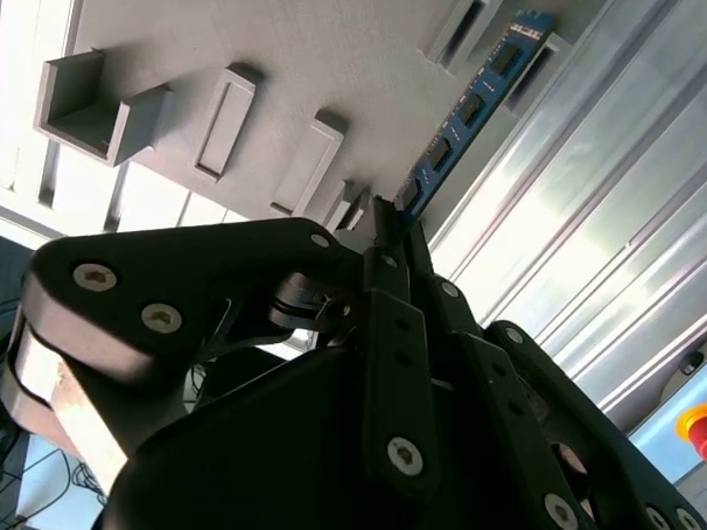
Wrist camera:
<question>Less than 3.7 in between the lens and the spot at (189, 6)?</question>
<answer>No.</answer>
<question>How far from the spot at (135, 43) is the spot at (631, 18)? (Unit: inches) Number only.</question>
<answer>9.1</answer>
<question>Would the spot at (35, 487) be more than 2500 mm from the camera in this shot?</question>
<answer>No.</answer>
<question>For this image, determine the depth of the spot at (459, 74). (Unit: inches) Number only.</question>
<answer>8.6</answer>
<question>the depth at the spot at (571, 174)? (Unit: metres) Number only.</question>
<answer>0.246</answer>
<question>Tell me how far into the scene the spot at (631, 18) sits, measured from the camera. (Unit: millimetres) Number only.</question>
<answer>206</answer>
